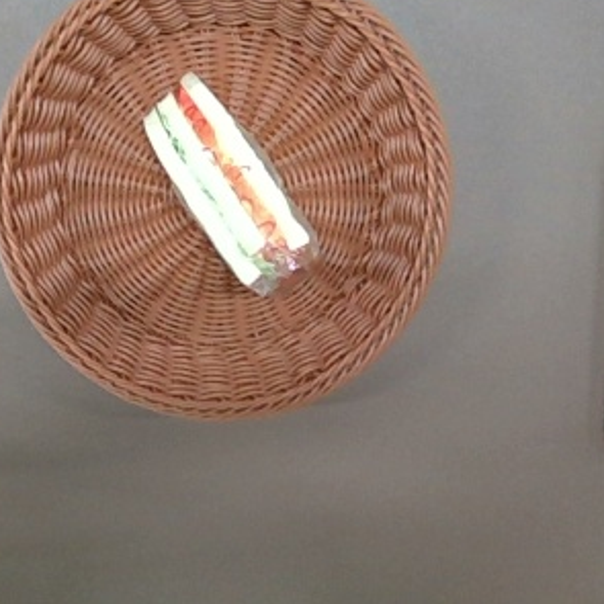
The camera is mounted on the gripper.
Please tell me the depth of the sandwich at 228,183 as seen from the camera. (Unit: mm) Roughly 460 mm.
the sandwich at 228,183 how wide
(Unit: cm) It's about 5.4 cm across.
